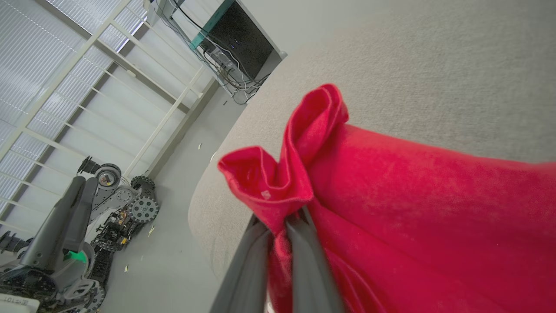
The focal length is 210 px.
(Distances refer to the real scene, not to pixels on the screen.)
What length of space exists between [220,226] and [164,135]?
7.411 feet

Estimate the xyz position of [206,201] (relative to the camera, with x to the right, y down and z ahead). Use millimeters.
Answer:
(-131, 51, 390)

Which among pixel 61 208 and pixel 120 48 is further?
pixel 120 48

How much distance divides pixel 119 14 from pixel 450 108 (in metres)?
2.535

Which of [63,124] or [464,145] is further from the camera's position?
[63,124]

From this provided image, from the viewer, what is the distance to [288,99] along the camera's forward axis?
371mm

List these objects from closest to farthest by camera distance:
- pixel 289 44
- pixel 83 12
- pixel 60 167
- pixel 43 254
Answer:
pixel 43 254 < pixel 289 44 < pixel 83 12 < pixel 60 167

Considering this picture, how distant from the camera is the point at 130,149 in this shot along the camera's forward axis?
2102 mm

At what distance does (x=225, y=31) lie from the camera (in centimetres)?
138.2

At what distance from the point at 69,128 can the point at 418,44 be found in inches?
100.07

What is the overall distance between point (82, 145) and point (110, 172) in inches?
32.06

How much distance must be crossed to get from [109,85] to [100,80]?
7.2 cm

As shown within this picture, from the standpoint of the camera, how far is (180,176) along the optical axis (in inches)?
71.11

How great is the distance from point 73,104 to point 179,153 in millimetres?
934

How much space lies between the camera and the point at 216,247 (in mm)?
299

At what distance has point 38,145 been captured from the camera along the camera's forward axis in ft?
5.644

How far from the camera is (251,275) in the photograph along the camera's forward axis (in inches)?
2.39

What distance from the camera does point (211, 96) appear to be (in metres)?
2.288

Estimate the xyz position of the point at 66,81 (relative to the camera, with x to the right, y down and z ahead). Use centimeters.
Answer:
(-176.3, -76.6, 170.2)

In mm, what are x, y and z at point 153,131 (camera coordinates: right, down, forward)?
(-1269, -425, 2167)

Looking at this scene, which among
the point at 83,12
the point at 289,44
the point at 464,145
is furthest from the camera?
the point at 83,12

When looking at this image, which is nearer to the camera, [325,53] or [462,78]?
[462,78]

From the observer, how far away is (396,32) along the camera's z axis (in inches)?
10.34
